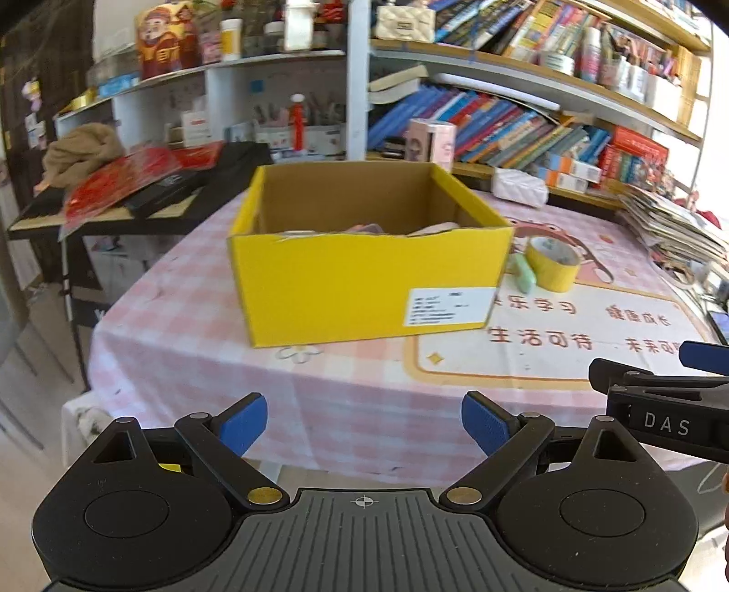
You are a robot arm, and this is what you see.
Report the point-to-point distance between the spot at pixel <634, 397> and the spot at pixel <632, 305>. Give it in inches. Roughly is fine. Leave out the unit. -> 16
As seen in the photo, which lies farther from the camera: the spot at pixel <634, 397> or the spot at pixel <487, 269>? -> spot at pixel <487, 269>
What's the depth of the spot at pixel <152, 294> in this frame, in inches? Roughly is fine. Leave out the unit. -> 15
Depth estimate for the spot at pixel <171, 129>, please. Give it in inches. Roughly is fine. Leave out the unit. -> 34
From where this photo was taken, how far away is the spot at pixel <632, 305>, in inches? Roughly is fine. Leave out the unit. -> 16
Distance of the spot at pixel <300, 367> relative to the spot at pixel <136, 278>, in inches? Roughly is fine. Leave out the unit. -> 47
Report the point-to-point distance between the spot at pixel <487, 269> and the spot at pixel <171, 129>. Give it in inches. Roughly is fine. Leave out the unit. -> 44
